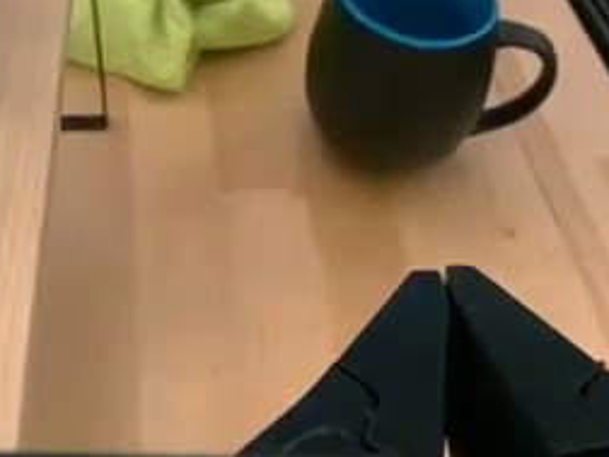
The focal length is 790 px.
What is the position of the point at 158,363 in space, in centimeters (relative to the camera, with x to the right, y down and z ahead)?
(-6.7, 6.2, 37.4)

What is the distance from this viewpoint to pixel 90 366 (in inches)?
14.57

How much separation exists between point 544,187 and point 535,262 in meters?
0.059

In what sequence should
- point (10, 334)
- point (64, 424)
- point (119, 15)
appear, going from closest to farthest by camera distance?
1. point (10, 334)
2. point (64, 424)
3. point (119, 15)

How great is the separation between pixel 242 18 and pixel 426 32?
0.122 m

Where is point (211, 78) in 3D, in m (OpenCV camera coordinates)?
(-0.057, -0.094, 0.488)

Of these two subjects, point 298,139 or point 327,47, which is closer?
point 327,47

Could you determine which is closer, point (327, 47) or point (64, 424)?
point (64, 424)

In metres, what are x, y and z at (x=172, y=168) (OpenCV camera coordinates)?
(-0.073, -0.034, 0.443)

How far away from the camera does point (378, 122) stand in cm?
40.8

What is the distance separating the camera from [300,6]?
0.541 metres

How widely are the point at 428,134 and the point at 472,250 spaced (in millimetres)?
71

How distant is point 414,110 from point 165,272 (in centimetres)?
15.1

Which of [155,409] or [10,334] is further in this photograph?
[155,409]

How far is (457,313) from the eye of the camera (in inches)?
3.50

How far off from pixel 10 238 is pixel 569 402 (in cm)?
19.5

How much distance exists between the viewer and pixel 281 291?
1.327 feet

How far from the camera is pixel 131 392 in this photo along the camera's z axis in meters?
0.364

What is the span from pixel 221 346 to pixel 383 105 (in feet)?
0.474

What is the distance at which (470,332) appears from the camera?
84mm

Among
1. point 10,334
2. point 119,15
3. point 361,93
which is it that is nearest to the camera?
point 10,334

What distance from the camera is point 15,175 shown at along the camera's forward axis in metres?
0.244

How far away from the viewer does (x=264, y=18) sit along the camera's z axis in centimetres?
49.6
